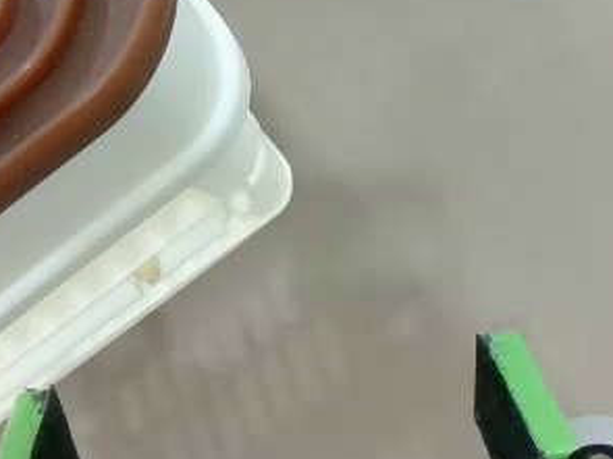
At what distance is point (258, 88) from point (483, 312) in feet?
0.354

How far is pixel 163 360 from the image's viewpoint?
9.66 inches

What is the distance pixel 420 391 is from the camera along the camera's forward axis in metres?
0.248

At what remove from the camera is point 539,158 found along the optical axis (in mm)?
255

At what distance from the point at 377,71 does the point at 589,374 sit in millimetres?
130

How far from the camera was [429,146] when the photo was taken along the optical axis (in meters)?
0.253

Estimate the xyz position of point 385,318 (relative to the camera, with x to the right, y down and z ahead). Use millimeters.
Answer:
(26, 30, 249)

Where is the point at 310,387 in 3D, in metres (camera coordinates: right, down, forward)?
(0.002, 0.053, 0.247)

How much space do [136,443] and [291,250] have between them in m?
0.084

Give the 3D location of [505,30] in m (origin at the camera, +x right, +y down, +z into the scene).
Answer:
(0.072, -0.070, 0.257)

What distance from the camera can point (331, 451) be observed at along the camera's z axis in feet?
0.807

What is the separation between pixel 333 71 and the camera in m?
0.253

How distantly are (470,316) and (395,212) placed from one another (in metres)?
0.044

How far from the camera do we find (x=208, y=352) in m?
0.246

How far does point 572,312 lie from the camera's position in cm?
25.3

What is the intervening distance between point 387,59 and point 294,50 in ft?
0.107

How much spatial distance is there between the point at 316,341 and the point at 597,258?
4.04 inches

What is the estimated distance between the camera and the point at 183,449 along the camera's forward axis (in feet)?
0.800
